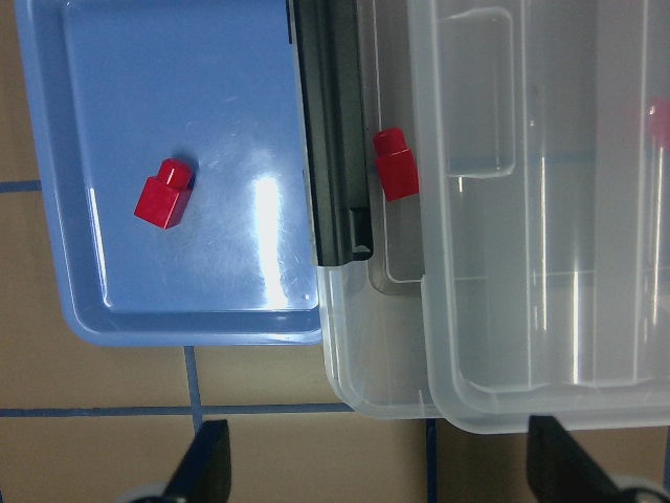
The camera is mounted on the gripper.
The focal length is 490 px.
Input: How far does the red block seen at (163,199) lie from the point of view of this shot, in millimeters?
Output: 419 millimeters
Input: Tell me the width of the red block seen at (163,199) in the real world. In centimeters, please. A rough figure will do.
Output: 4 centimeters
